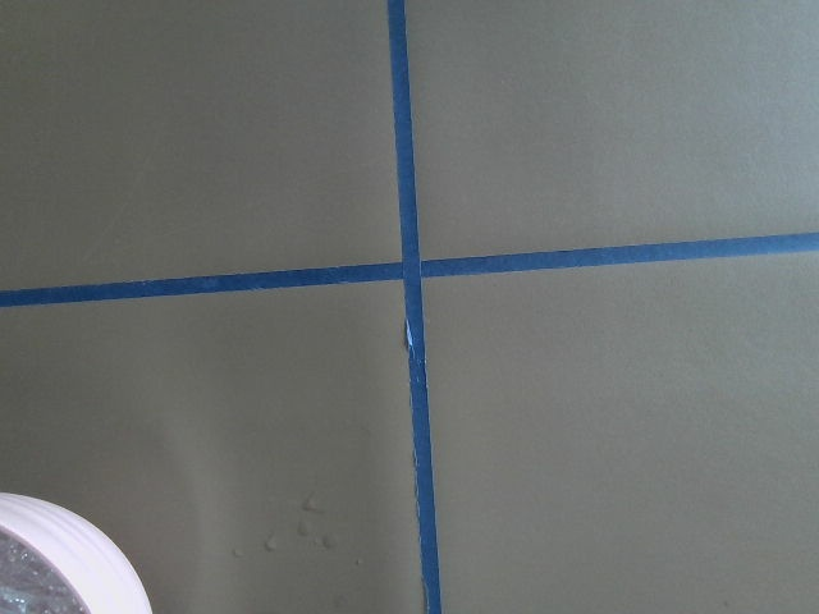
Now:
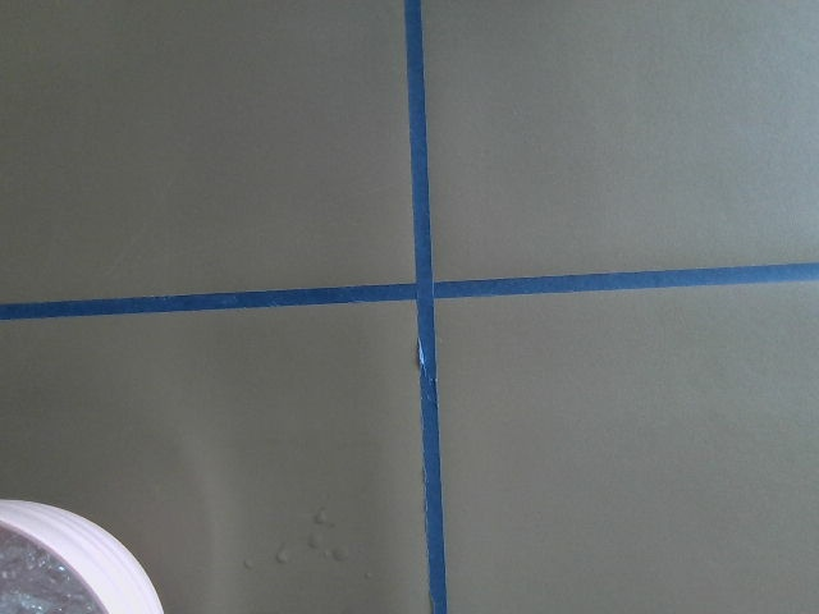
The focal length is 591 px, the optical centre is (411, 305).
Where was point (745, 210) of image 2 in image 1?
[743, 179]
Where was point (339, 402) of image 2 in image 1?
[326, 386]
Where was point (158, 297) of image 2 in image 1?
[137, 282]
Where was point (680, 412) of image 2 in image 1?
[677, 390]
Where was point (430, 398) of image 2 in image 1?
[419, 380]
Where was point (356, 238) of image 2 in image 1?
[340, 217]
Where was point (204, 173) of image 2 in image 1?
[181, 152]
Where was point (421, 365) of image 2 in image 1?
[409, 346]
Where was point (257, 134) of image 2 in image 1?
[235, 111]
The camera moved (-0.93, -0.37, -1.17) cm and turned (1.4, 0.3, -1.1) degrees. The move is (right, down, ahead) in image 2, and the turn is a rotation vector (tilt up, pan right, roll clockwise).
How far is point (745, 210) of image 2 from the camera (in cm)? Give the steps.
In image 1: (743, 179)
Lens distortion: small
Without the rotation = (743, 179) rotated by (-1.4, -0.3, 1.1) degrees = (740, 201)
Parallax in y = 201 - 210 = -9 px, too small to triangulate
Estimated depth ≈ 35.0 cm
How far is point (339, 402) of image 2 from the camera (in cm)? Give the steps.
In image 1: (326, 386)
Lens distortion: small
Without the rotation = (326, 386) rotated by (-1.4, -0.3, 1.1) degrees = (321, 399)
Parallax in x = 321 - 339 = -18 px
Pixels from centre = 321 - 411 = -90 px
Depth = (focal length × move right - pixels from centre × move ahead) / parallax = (591 × (-0.93) - (-90) × (-1.17)) / (-18) = (-549.63 - 105.3) / (-18) = -654.93 / (-18) = 36.4 cm
